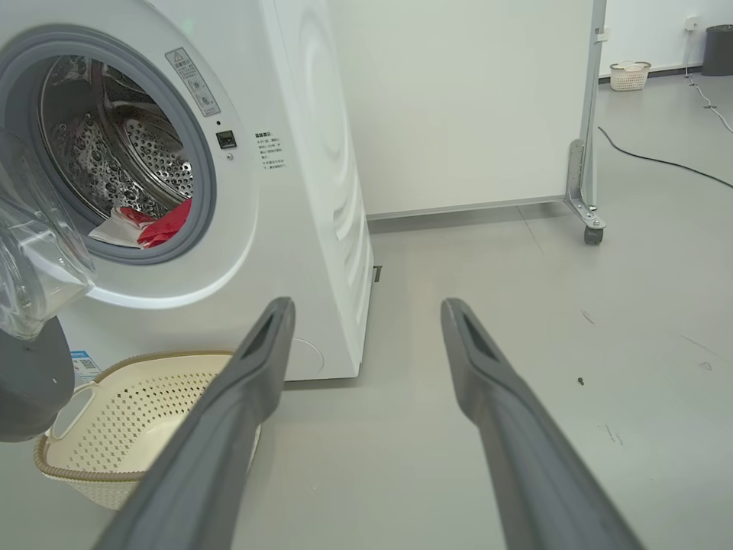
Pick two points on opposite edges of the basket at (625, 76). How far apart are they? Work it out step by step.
True size ≈ 21.6 cm
Opposite edges: (610, 76), (647, 76)
Size in the image = 647 - 610 = 37 px
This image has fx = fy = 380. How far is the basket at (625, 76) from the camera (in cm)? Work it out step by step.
Depth = focal length · true size / size in the image = 380 · 21.6 / 37 = 221.8 cm
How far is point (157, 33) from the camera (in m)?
0.426
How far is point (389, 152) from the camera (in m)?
1.057
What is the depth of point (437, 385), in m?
0.703
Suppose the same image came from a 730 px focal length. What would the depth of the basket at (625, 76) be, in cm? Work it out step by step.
Depth = focal length · true size / size in the image = 730 · 21.6 / 37 = 426.2 cm
